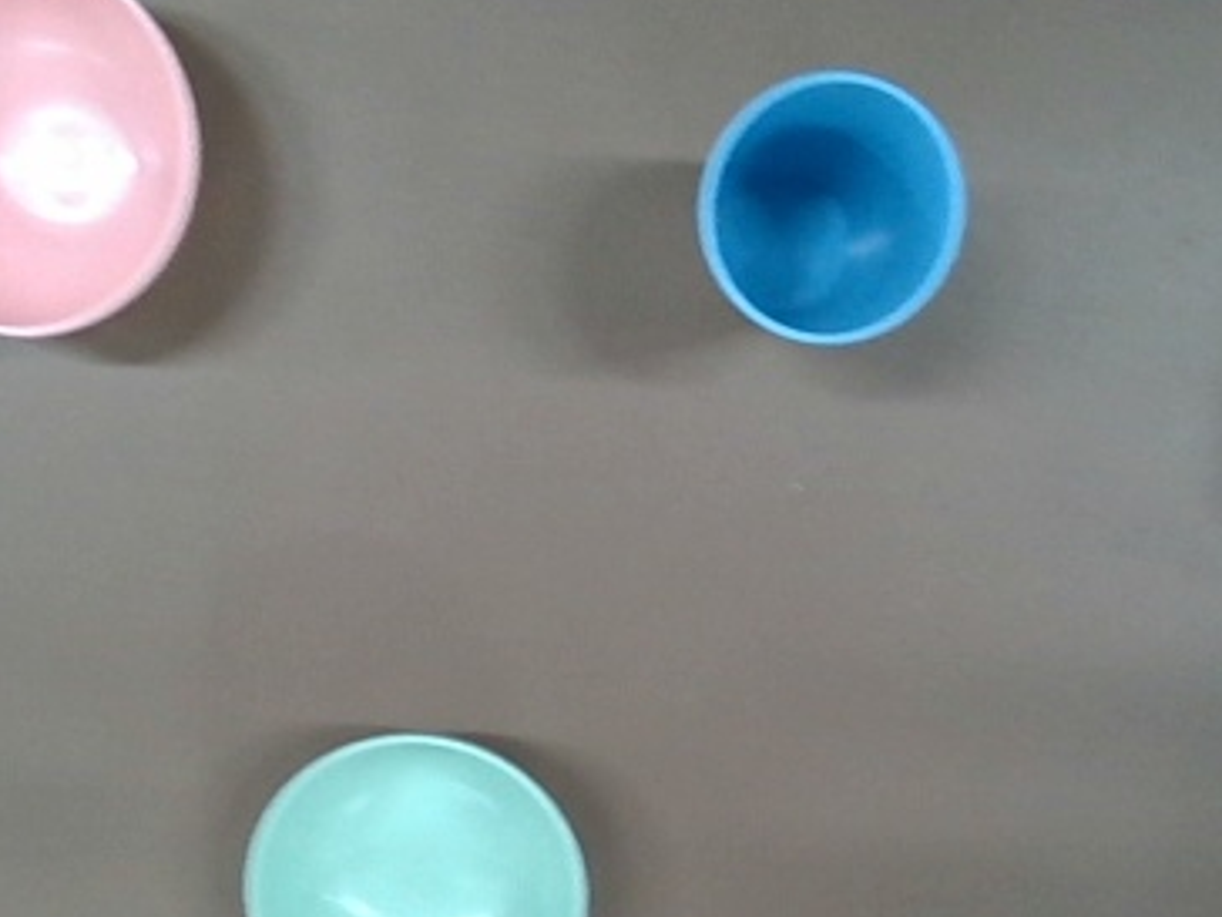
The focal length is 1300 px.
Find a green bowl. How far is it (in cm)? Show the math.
Pixel: (414, 875)
Opposite edges: (246, 893), (585, 893)
Size in pixels = 585 − 246 = 339 px
Actual size ≈ 14.2 cm
Distance = focal length × actual size ÷ size in pixels = 1300 × 14.2 ÷ 339 = 54.5 cm
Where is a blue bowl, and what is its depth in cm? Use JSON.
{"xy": [834, 203], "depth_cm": 50.7}
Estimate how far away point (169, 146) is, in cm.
48.7
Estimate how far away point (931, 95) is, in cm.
50.4
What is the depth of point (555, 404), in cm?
53.3
